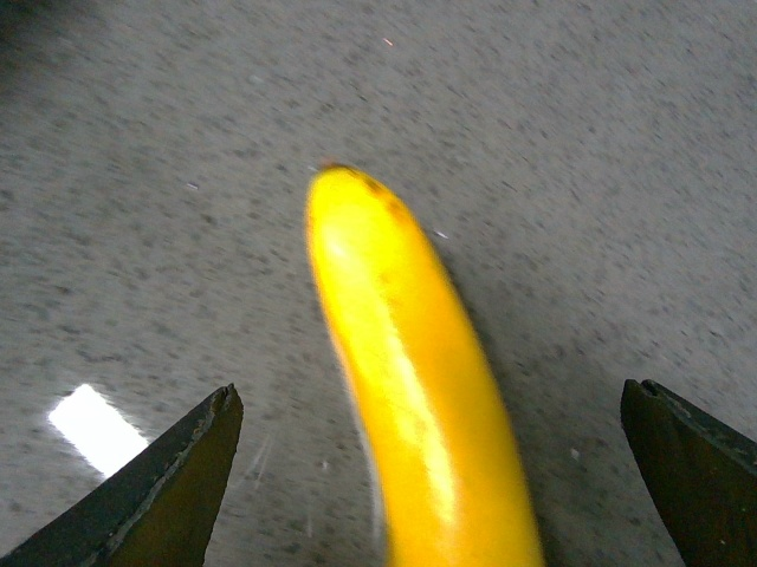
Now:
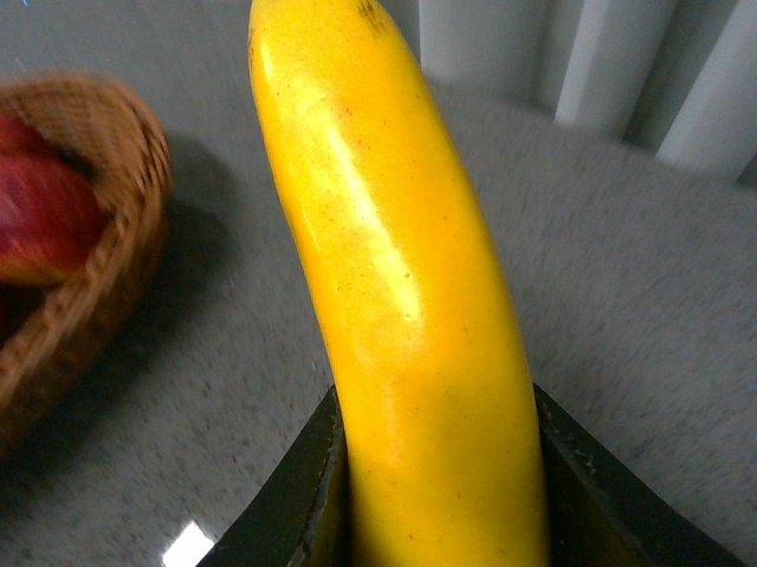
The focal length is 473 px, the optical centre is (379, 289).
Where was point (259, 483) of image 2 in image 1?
[100, 362]
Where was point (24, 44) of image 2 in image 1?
out of view
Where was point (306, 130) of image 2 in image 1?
moved
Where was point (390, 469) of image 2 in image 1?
moved
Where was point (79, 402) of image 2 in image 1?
out of view
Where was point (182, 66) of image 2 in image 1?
out of view
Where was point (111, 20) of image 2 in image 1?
out of view
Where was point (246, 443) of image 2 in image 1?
[84, 301]
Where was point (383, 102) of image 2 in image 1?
moved
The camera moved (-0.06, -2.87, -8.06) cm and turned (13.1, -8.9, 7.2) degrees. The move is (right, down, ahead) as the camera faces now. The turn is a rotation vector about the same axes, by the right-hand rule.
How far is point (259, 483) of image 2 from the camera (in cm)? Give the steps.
In image 1: (100, 362)
Lens distortion: small
Corrected for the turn = (100, 362) rotated by (-13.1, 8.9, -7.2) degrees = (194, 499)
Parallax in x = 194 − 259 = -65 px
Pixels from centre = 194 − 379 = -185 px
Depth = (focal length × move right − pixels from centre × move ahead) / parallax = (473 × (-0.06) − (-185) × (-8.06)) / (-65) = (-28.38 − 1491.1) / (-65) = -1519.48 / (-65) = 23.4 cm
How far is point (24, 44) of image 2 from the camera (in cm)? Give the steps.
In image 1: out of view, so can't triangulate
Estimated depth ≈ 48.9 cm
